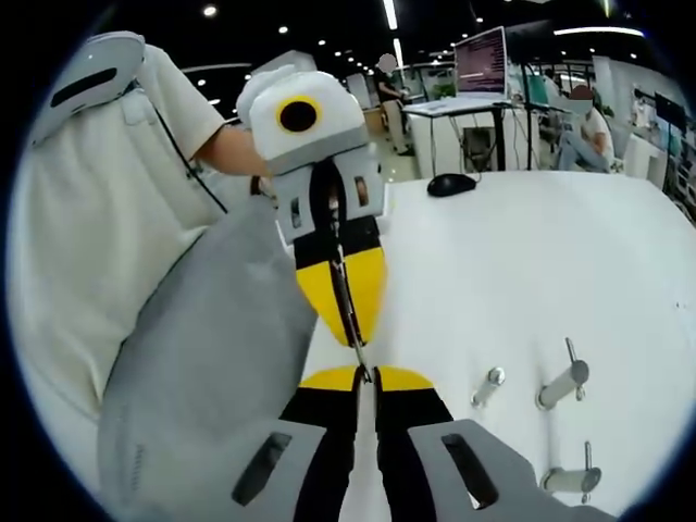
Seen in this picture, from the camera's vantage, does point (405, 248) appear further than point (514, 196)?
No

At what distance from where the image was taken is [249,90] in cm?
11.6

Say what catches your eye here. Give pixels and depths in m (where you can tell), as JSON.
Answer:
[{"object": "computer mouse", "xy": [448, 185], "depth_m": 0.424}, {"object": "thin cotter pin", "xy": [356, 352]}]

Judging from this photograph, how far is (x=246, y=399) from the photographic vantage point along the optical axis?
0.199 metres

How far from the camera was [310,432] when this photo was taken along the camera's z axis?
0.050 meters

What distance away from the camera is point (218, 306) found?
214mm

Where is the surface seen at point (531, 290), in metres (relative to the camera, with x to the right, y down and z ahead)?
(0.207, 0.032, 0.221)

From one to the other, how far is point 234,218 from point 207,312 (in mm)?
126

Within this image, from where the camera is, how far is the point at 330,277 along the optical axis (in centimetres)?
12.2

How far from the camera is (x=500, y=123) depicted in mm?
595

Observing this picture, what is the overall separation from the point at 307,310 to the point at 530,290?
0.293 m

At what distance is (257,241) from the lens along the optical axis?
0.278 meters

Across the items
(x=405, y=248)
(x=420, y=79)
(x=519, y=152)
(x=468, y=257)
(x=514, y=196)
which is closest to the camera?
(x=468, y=257)

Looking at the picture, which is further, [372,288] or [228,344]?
[228,344]

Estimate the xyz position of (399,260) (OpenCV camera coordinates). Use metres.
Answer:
(0.057, -0.006, 0.328)

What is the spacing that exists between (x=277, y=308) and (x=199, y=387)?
141 mm

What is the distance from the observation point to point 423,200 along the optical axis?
445mm

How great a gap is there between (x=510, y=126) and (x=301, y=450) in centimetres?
224.4
